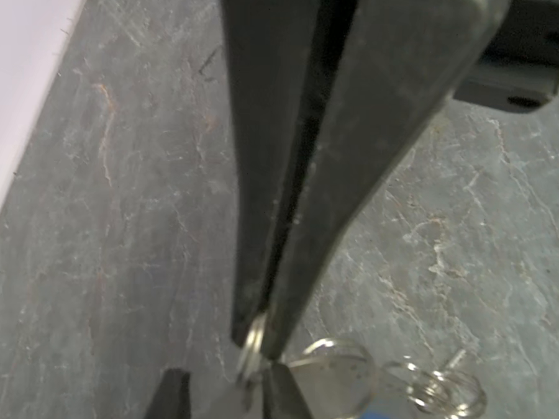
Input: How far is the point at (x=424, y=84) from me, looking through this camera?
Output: approximately 7.3 centimeters
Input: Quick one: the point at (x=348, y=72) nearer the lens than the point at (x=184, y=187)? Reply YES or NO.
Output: YES
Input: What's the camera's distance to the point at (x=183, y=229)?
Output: approximately 38.5 centimeters
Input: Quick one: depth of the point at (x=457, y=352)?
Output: approximately 27.9 centimeters
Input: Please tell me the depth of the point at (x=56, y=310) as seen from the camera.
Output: approximately 40.5 centimeters
